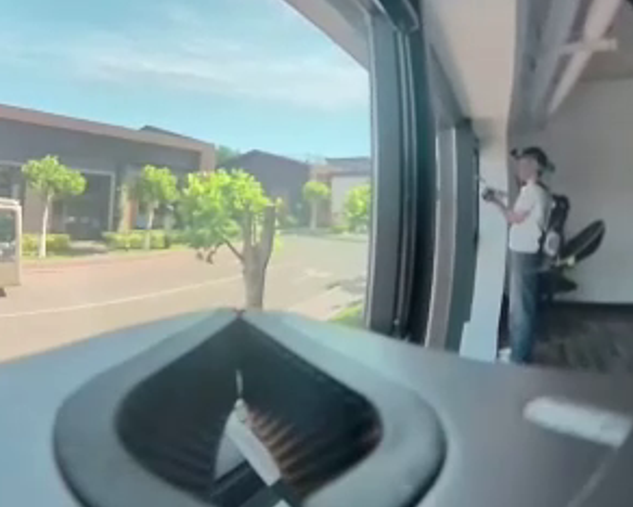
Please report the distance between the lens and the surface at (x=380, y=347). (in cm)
Maybe 9.4 cm.
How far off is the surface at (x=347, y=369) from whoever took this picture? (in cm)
It's roughly 8.4 cm from the lens.
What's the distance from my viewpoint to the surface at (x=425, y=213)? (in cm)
Around 71.5 cm.
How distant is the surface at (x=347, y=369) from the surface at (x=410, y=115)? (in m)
My estimate is 0.710 m.
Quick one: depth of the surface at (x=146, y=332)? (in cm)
Maybe 8.7 cm.
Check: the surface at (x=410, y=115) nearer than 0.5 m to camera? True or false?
False.
